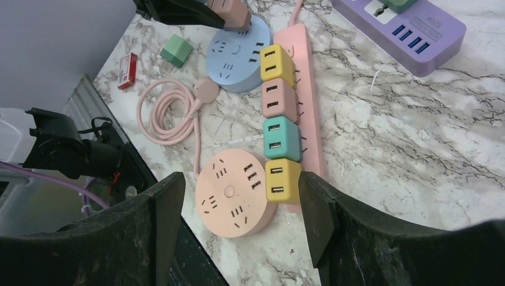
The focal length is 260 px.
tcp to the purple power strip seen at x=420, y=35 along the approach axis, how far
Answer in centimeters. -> 15.6 centimeters
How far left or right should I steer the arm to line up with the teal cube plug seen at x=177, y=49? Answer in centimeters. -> left 11.9 centimeters
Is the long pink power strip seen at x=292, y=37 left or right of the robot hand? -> right
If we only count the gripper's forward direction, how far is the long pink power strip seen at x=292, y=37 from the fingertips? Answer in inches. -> 9.0 inches
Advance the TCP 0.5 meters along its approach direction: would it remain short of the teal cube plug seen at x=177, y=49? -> no
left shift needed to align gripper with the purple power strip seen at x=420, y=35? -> no
